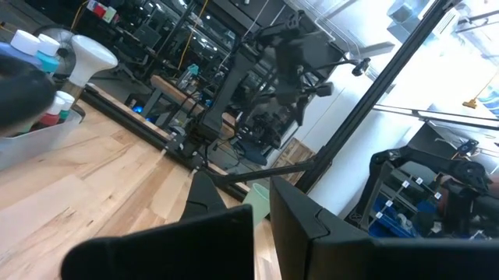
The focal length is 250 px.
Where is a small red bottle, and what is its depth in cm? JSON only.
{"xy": [49, 120], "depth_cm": 39.0}
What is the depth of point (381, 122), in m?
3.93
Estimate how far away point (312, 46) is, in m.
0.52
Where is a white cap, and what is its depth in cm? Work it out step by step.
Pixel: (25, 42)
Edges: (21, 51), (30, 34)
Size in pixels = sqrt((30 - 21)^2 + (51 - 34)^2) = 19 px
Physical size: about 2.7 cm
Distance from the camera = focal length * physical size / size in pixels = 250 * 2.7 / 19 = 35.5 cm
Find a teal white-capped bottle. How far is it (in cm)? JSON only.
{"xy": [49, 47], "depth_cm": 39.4}
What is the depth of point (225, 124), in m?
1.99
